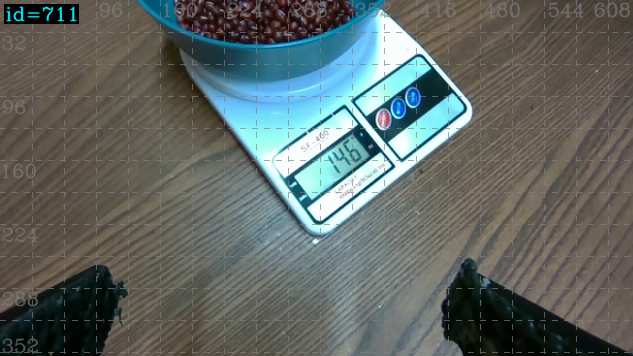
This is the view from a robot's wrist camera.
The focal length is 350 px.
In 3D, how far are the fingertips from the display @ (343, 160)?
15.3 cm
